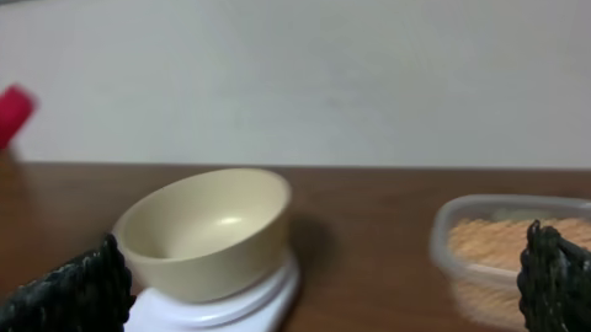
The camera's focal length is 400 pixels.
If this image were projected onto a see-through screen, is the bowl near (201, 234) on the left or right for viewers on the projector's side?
Left
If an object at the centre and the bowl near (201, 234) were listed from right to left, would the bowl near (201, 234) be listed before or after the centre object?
After
